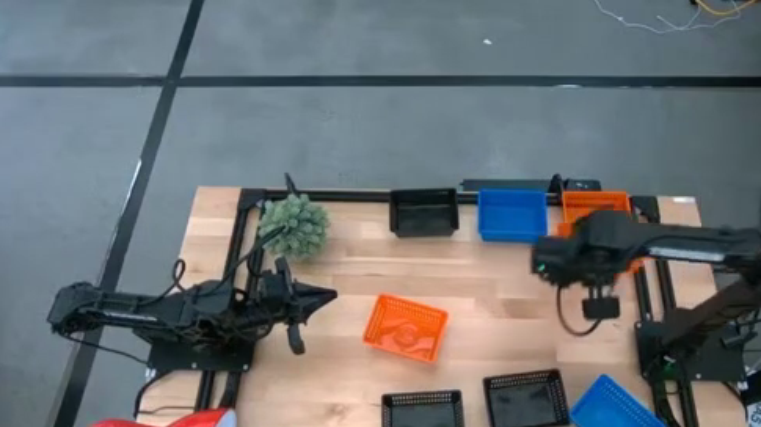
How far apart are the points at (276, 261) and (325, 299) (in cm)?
11.3
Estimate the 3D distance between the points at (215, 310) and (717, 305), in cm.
80.3
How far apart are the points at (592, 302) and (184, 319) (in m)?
0.697
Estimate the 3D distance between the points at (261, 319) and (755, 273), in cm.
76.3
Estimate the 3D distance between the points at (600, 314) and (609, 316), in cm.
1.6
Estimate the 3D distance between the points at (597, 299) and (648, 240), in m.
0.193
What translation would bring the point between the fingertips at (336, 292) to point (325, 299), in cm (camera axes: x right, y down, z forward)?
-1.7, 1.1, -1.4
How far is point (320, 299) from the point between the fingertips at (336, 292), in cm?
3.3
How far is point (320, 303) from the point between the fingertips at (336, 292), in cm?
3.5
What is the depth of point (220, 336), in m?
0.920
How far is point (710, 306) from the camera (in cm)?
83.0
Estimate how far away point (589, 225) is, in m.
0.708
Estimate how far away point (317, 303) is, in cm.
90.2
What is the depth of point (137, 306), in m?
0.861
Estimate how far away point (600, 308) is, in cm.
85.0
